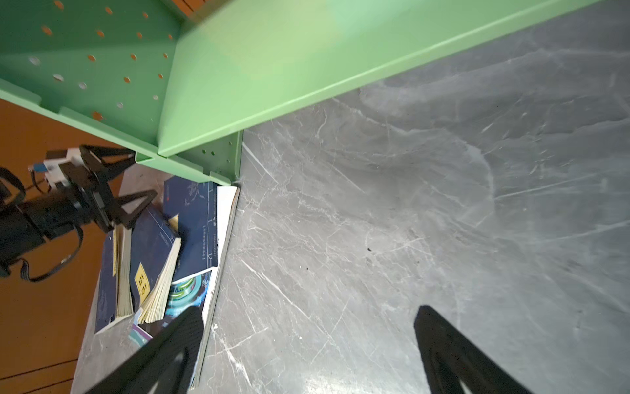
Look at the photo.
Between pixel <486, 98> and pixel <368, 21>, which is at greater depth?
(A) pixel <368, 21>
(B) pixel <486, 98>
B
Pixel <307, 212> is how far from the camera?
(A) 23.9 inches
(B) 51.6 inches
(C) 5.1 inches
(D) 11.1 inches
D
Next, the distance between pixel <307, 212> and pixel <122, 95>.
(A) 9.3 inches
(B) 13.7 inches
A
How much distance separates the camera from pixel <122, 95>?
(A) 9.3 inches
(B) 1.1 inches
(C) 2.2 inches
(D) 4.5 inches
A
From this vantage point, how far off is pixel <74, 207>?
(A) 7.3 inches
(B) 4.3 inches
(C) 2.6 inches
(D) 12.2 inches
D
